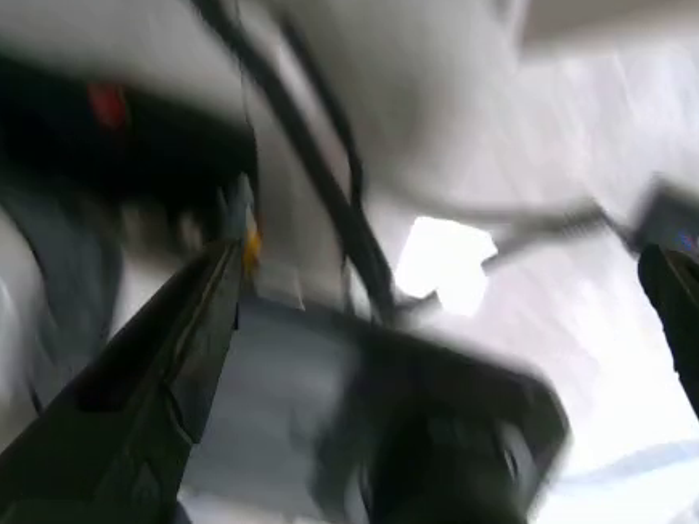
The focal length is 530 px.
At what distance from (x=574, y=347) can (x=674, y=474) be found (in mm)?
328

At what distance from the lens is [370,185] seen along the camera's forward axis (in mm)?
746

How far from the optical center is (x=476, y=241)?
75.3cm

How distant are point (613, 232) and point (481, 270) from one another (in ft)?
0.635

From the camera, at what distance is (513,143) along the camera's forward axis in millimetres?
701

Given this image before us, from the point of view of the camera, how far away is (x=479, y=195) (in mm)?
731

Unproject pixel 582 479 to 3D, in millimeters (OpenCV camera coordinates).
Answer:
(410, 384, 883)

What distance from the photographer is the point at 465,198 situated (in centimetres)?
73.5

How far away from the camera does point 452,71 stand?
68.1 cm

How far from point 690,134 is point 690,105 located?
0.038 metres

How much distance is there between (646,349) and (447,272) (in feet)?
1.113

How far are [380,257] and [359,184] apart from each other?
10.8cm

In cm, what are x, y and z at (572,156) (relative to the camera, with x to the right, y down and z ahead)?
(30.4, -14.3, 69.3)

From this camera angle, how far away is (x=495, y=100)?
2.246 ft

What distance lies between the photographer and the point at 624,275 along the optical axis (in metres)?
0.733

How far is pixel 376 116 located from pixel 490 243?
24.0 centimetres

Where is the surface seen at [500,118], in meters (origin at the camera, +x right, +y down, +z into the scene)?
(0.203, -0.192, 0.692)

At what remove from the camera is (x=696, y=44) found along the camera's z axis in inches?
24.92
